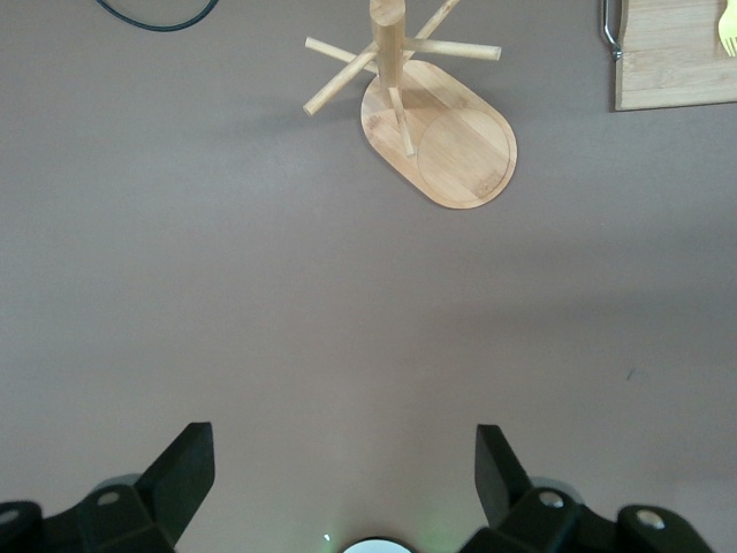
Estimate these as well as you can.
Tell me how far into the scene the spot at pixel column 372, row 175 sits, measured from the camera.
~598 mm.

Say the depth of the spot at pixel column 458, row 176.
~584 mm.

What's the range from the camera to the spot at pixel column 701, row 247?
~592 mm.

